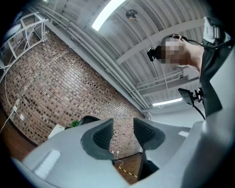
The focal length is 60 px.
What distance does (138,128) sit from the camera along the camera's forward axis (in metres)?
0.084

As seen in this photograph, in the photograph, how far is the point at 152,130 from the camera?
0.055 meters

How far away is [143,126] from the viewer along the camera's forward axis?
70 millimetres

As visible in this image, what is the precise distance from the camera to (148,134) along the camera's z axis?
59mm

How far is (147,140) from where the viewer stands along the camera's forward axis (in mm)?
60

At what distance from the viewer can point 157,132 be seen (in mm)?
49

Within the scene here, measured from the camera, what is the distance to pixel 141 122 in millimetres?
78

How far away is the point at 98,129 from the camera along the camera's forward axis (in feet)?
0.199

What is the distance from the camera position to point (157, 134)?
4.7 centimetres
